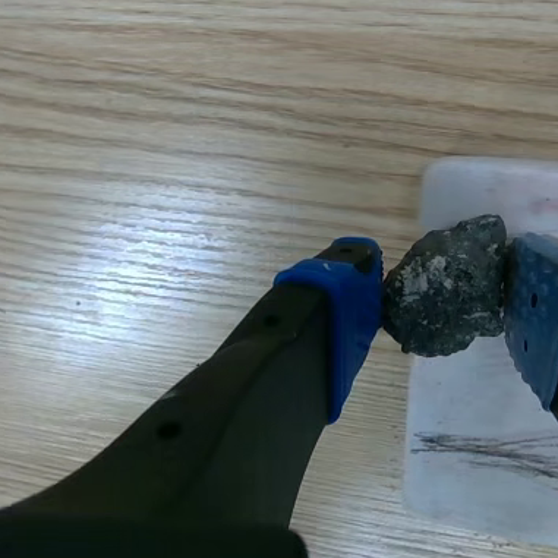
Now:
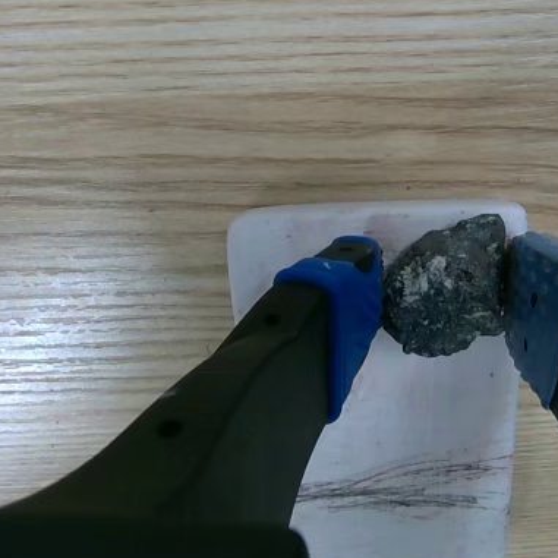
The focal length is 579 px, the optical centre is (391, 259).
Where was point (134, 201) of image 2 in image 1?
[331, 135]
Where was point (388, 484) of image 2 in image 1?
[538, 451]
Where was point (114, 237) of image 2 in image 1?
[307, 169]
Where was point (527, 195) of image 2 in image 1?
out of view
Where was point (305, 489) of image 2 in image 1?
[450, 441]
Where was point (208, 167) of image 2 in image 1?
[410, 109]
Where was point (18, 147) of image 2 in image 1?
[233, 70]
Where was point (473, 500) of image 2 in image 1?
out of view
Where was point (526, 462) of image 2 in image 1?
out of view
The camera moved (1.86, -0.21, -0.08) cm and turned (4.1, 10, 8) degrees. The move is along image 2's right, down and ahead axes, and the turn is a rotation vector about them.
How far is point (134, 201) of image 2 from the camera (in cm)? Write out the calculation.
Match in image 1: (331, 135)
Lens distortion: small
With the camera's turn undone = (331, 135) rotated by (-4.1, -10, -8) degrees = (213, 191)
Parallax in x = 213 - 134 = 79 px
Pixels from centre = 213 - 391 = -178 px
Depth = (focal length · move right - pixels from centre · move ahead) / parallax = (579 · 1.86 - (-178) · (-0.08)) / 79 = (1076.94 - 14.24) / 79 = 1062.7 / 79 = 13.5 cm
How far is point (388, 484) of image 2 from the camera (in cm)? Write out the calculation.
Match in image 1: (538, 451)
Lens distortion: small
With the camera's turn undone = (538, 451) rotated by (-4.1, -10, -8) degrees = (464, 476)
Parallax in x = 464 - 388 = 76 px
Pixels from centre = 464 - 391 = 73 px
Depth = (focal length · move right - pixels from centre · move ahead) / parallax = (579 · 1.86 - 73 · (-0.08)) / 76 = (1076.94 - (-5.84)) / 76 = 1082.78 / 76 = 14.2 cm
